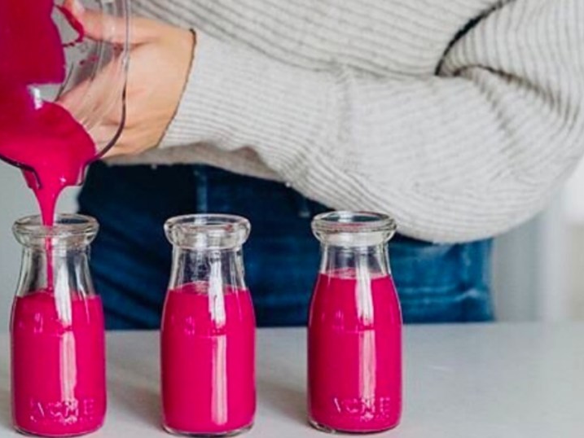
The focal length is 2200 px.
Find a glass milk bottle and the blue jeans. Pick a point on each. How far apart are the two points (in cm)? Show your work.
Glass milk bottle: pixel (354, 327), depth ≈ 143.7 cm
Blue jeans: pixel (263, 253), depth ≈ 175.4 cm
Offset in the image plane ≈ 6.6 cm
Depth offset = 175.4 - 143.7 = 31.7 cm
Straight-line distance = √(offset in the image plane² + depth offset²) = √(6.6² + 31.7²) = 32.4 cm
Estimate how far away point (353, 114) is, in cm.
158.8
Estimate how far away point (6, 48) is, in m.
1.515
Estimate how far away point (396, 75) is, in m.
1.669
